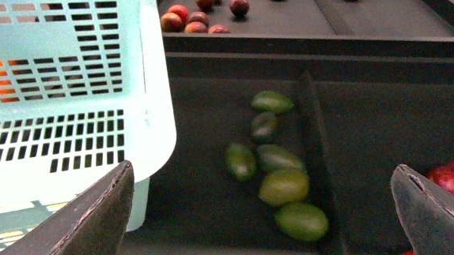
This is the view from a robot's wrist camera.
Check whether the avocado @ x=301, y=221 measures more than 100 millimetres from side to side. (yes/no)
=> No.
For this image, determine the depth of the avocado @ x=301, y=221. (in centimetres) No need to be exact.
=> The depth is 47 centimetres.
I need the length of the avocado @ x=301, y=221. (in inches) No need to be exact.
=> 3 inches, roughly.
